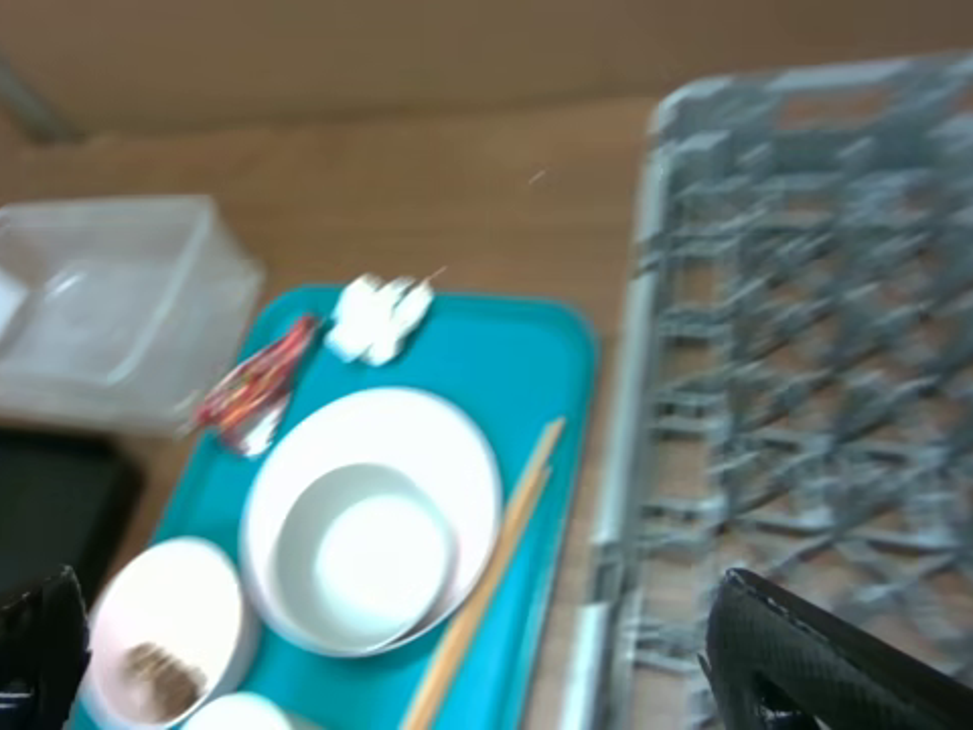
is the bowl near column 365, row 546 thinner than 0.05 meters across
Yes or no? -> no
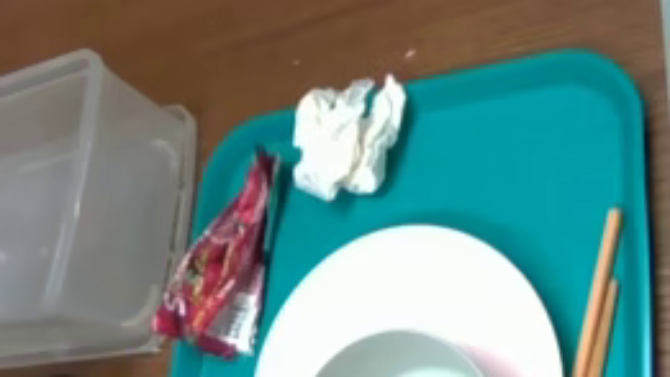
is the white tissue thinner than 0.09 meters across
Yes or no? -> yes
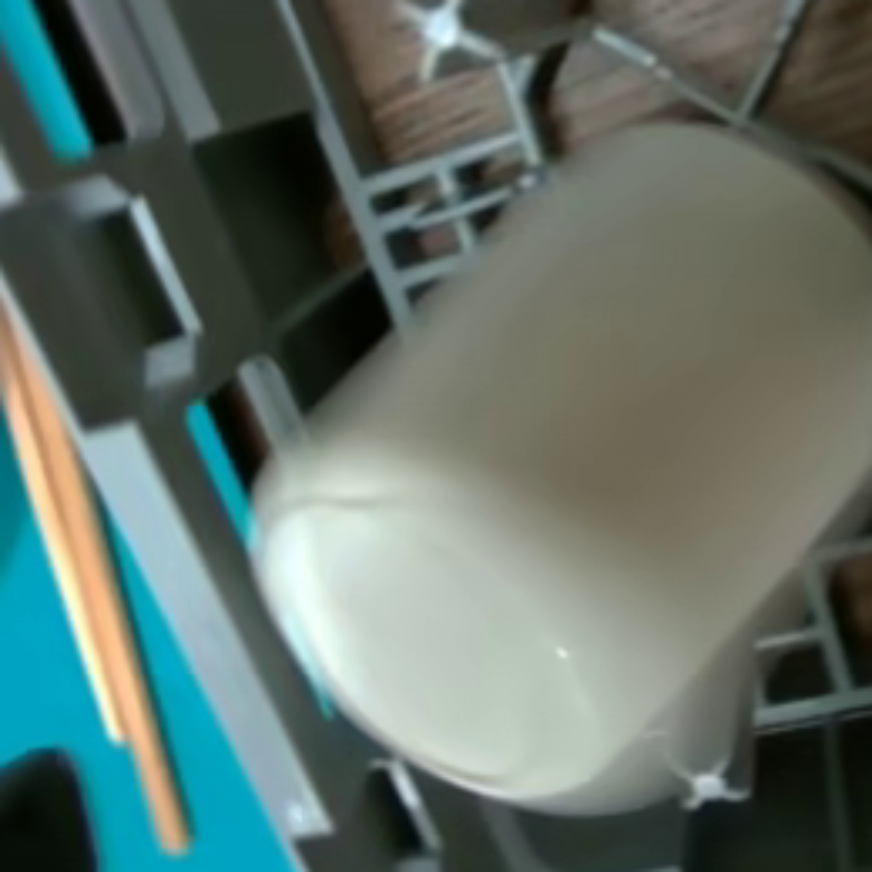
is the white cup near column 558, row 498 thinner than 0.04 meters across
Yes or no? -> no
